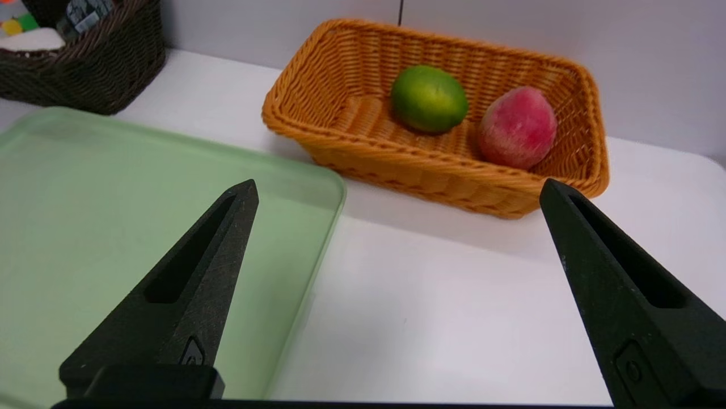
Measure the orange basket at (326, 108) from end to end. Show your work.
Actual span ≈ 29.1 cm
Endpoints: (273, 86), (605, 152)
Span in the image = √((605 - 273)² + (152 - 86)²) = 338 px
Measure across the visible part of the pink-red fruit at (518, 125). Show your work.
Actual span ≈ 6.7 cm
Endpoints: (483, 119), (555, 133)
Span in the image = √((555 - 483)² + (133 - 119)²) = 73 px
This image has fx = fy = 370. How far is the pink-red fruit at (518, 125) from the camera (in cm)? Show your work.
Distance from the camera = focal length × actual span / span in the image = 370 × 6.7 / 73 = 34.0 cm
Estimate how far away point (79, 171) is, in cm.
37.6
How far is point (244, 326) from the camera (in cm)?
28.8
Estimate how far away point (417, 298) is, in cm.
31.0
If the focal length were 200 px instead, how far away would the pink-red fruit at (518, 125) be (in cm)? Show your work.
Distance from the camera = focal length × actual span / span in the image = 200 × 6.7 / 73 = 18.4 cm
